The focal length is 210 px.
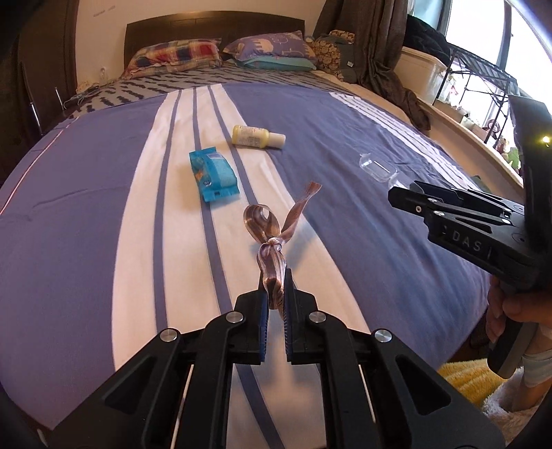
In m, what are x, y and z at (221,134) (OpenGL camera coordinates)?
(-0.099, 0.155, -0.343)

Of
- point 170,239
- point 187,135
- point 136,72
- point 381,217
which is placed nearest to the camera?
point 170,239

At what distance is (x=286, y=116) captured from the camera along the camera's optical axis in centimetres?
44.2

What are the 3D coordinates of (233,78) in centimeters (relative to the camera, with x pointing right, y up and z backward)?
(-19.7, 64.7, -78.0)

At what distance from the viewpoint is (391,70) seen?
94.7cm

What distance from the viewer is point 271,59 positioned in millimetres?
1104

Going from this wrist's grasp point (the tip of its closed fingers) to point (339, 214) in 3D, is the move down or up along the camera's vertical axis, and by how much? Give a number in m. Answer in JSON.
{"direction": "up", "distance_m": 0.044}

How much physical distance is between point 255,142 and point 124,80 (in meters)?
1.312

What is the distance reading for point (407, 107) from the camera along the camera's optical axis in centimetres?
89.1

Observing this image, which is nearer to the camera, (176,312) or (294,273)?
(176,312)

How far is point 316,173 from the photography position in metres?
0.287

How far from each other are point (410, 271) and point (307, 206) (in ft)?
0.450

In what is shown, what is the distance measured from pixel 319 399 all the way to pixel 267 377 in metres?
0.041

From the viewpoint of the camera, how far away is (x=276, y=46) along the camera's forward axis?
3.568 feet

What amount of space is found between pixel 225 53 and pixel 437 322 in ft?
5.900

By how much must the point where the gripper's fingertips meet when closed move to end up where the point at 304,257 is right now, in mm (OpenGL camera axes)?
(24, 4, -58)

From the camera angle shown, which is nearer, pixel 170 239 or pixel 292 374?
pixel 292 374

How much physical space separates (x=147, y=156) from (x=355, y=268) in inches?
12.96

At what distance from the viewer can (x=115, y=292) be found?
137 millimetres

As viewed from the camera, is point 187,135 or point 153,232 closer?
point 153,232

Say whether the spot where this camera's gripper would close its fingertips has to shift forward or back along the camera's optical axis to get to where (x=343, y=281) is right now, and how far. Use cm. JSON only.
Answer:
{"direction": "forward", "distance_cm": 4.4}

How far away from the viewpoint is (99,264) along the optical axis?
5.88 inches

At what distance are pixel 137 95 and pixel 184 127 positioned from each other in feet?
1.888

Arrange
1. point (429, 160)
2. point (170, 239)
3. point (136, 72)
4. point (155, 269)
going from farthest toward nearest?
point (136, 72) > point (429, 160) > point (170, 239) > point (155, 269)

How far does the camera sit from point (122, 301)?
134 millimetres

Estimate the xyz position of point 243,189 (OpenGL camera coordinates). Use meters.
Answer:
(-0.040, 0.038, -0.245)

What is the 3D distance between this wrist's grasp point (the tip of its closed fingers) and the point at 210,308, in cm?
6.1
